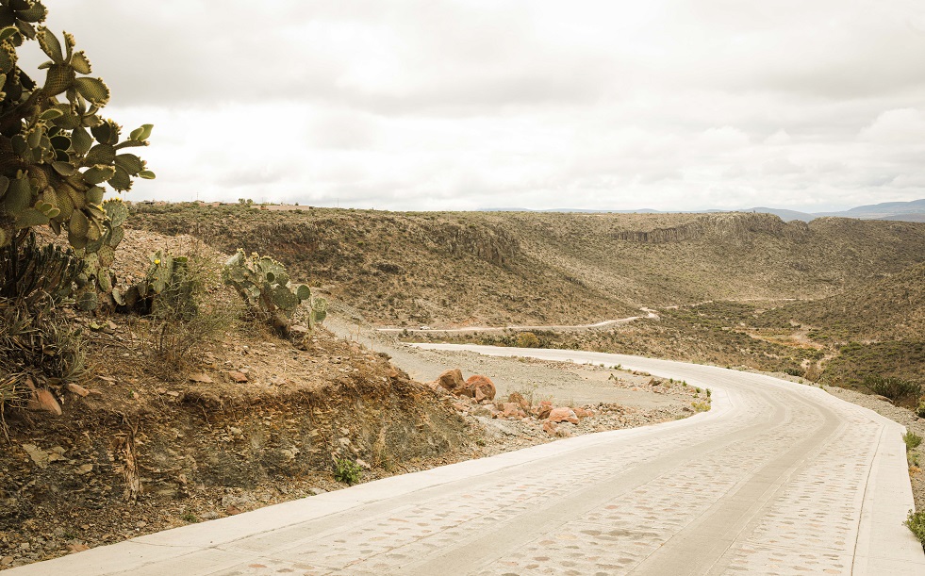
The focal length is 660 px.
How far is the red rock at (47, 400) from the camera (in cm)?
643.4
